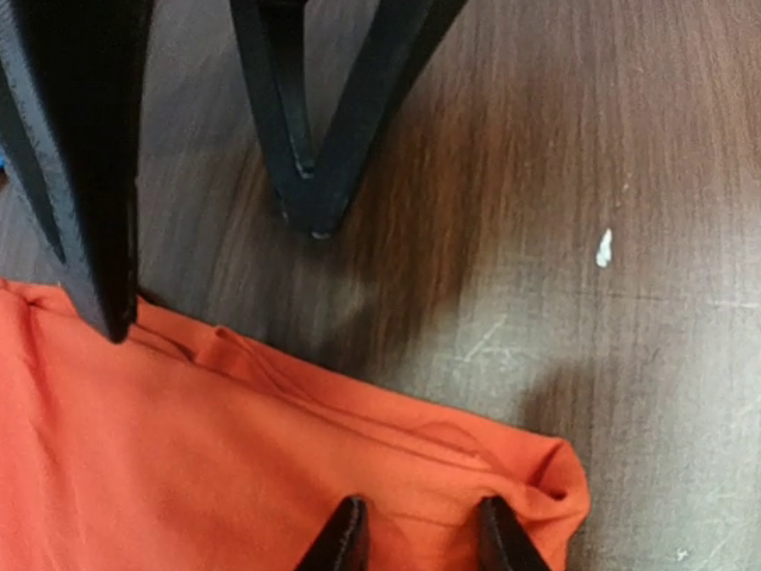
* **the orange cloth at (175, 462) horizontal side vs hand:** left
* **approach-axis distance from fingertips to the orange cloth:** 8 millimeters
